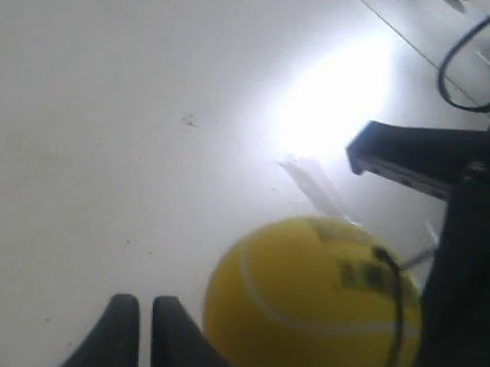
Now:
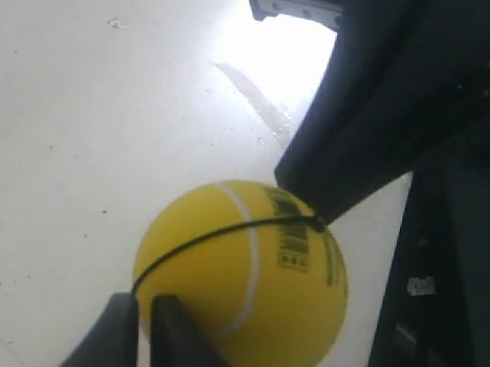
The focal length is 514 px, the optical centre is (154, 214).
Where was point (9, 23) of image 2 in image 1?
[94, 116]
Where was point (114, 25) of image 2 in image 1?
[189, 122]
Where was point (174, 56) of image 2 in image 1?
[242, 155]
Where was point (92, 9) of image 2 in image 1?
[168, 105]
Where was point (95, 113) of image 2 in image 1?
[170, 209]
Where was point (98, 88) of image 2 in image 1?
[173, 183]
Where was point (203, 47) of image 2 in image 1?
[269, 146]
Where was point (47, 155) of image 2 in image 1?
[125, 250]
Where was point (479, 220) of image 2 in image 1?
out of view
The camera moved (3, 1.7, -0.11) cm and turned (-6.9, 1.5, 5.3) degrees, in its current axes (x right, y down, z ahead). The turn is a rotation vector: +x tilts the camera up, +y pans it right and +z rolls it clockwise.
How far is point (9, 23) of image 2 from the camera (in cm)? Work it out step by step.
In image 1: (94, 116)
Lens distortion: small
Corrected for the turn = (94, 116) rotated by (6.9, -1.5, -5.3) degrees = (66, 57)
Parallax in x = 66 − 9 = 57 px
Pixels from centre = 66 − 154 = -88 px
Depth = (focal length × move right − pixels from centre × move ahead) ÷ parallax = (514 × 3 − (-88) × (-0.11)) ÷ 57 = (1542 − 9.68) ÷ 57 = 1532.32 ÷ 57 = 26.9 cm
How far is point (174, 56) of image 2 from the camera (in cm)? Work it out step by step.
In image 1: (242, 155)
Lens distortion: small
Corrected for the turn = (242, 155) rotated by (6.9, -1.5, -5.3) degrees = (221, 84)
Parallax in x = 221 − 174 = 47 px
Pixels from centre = 221 − 154 = 67 px
Depth = (focal length × move right − pixels from centre × move ahead) ÷ parallax = (514 × 3 − 67 × (-0.11)) ÷ 47 = (1542 − (-7.37)) ÷ 47 = 1549.37 ÷ 47 = 33.0 cm
